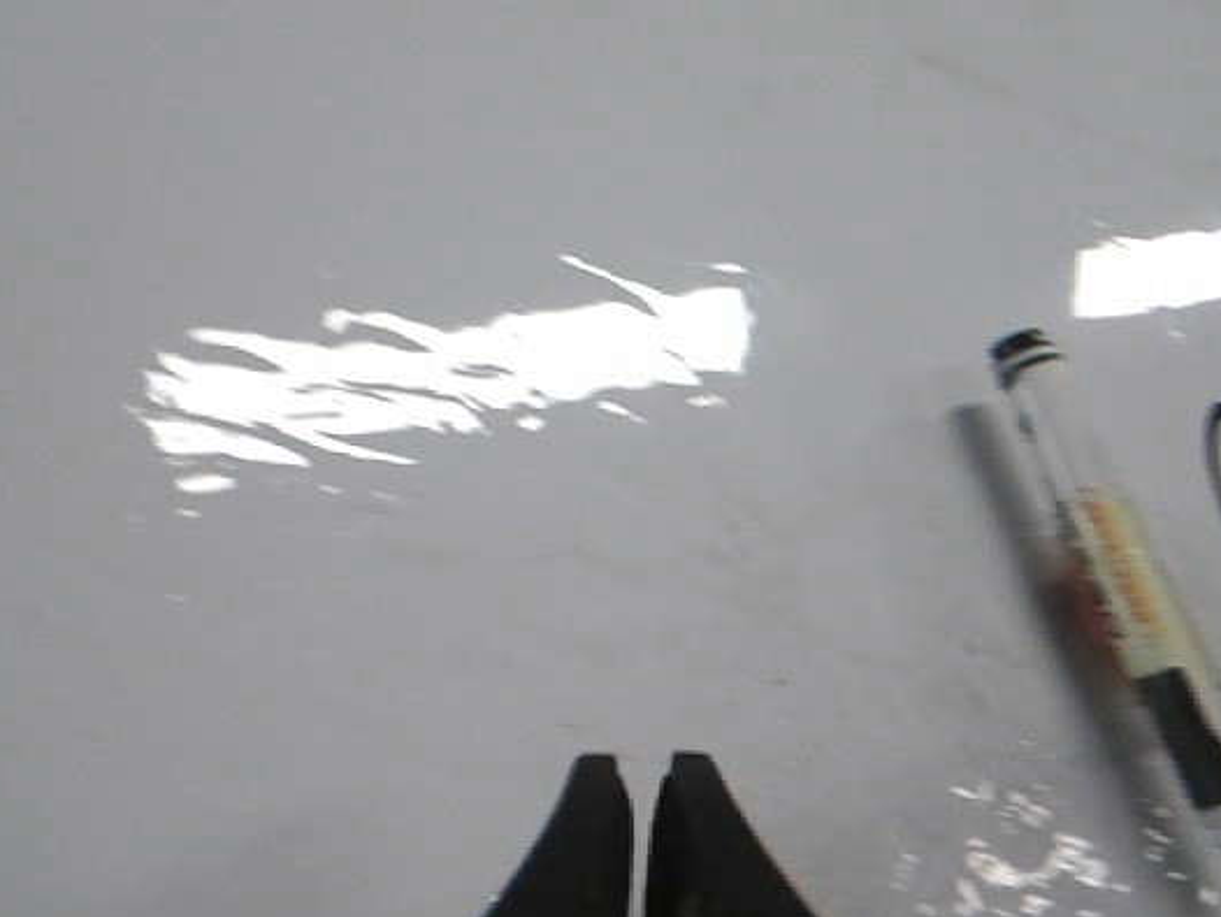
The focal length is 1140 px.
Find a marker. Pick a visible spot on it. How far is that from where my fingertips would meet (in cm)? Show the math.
Where the fingertips would meet: pixel (645, 836), depth ~ 11.6 cm
Marker: pixel (1150, 632), depth ~ 24.6 cm
Forward = object depth - fingertip depth = 24.6 - 11.6 = 13.0 cm
Right of the fingertips ~ 10.7 cm
Down from the fingertips ~ -0.7 cm
Distance = sqrt(forward**2 + right**2 + down**2) = sqrt(13.0**2 + 10.7**2 + (-0.7)**2) = 16.9 cm
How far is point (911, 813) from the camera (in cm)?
23.9
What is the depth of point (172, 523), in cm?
20.9
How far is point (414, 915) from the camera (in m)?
0.20
